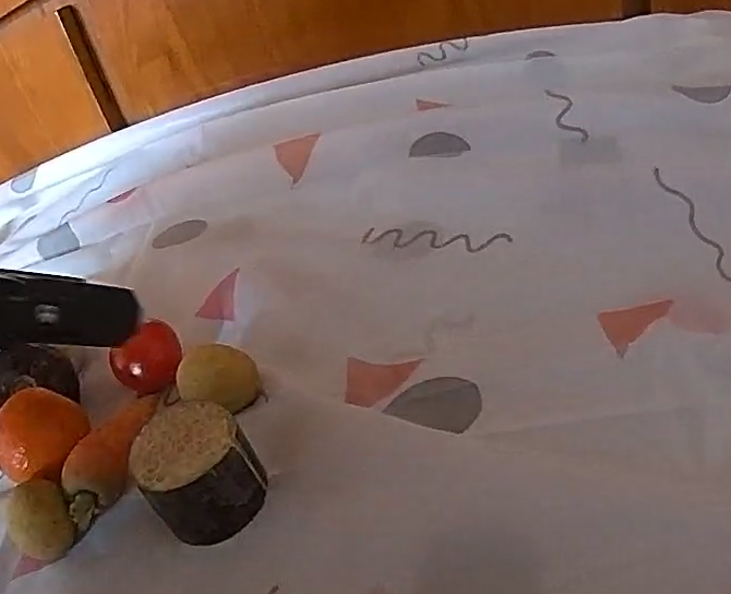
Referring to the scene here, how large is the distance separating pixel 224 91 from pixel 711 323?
0.39m

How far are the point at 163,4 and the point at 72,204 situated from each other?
0.15 meters

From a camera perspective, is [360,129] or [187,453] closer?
[187,453]

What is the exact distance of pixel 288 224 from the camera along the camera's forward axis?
0.32 meters

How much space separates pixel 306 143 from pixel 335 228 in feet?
0.21

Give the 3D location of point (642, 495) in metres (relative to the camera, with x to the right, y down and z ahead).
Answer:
(0.066, 0.046, 0.145)

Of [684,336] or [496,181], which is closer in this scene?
[684,336]

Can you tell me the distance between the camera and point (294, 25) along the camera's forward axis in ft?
1.45

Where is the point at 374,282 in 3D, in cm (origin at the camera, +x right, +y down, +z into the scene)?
(0.3, -0.6, 26.1)

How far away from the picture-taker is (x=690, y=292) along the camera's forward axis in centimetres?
20.1

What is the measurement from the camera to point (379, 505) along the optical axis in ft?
0.56

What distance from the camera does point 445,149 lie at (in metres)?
0.32

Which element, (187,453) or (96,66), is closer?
(187,453)

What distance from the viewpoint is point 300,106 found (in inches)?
16.75

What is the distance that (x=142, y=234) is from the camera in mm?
359

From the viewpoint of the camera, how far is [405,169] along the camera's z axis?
323 mm

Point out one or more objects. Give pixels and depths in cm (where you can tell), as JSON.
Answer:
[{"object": "red tomato", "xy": [145, 355], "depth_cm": 24.5}, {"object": "carrot", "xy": [116, 446]}, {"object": "patterned sheet", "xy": [716, 375], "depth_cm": 17.0}]

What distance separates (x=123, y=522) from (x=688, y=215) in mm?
220
